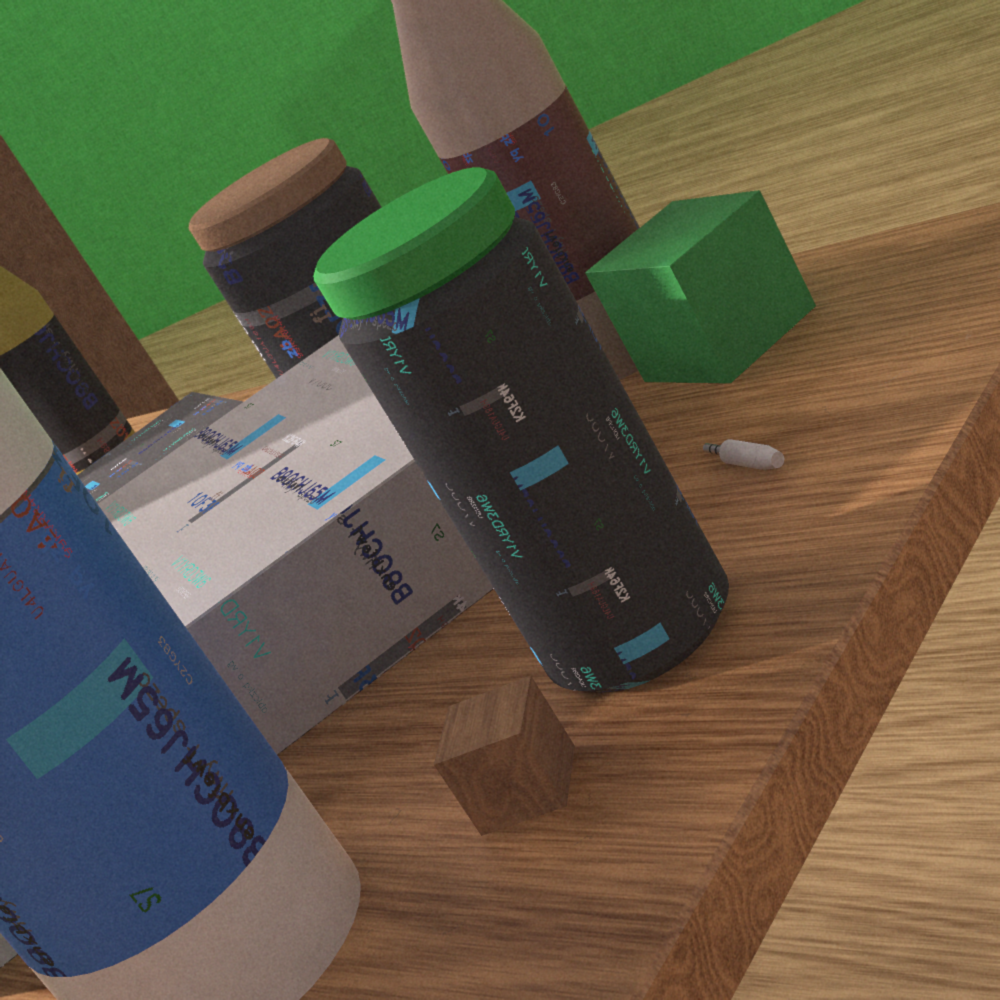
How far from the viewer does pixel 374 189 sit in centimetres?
440.3

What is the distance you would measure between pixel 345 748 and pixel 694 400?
0.201 m

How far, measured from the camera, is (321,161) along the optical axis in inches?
30.81

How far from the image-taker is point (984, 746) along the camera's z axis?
151.6 centimetres

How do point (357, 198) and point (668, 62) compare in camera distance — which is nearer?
point (357, 198)

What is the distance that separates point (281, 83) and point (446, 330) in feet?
13.196

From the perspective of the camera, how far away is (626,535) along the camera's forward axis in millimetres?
480

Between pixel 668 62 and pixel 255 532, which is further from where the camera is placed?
pixel 668 62

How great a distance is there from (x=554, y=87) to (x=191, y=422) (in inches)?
10.99

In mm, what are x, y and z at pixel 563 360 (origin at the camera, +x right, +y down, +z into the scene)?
(17, -38, 464)

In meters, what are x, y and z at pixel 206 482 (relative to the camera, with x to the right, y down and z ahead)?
(-0.119, -0.007, 0.684)

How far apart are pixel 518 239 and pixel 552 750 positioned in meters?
0.143

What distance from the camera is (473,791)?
47.2 centimetres

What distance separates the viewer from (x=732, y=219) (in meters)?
0.650

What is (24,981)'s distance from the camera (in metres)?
0.541

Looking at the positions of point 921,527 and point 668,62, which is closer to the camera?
point 921,527

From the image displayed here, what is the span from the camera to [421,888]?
47.2 centimetres

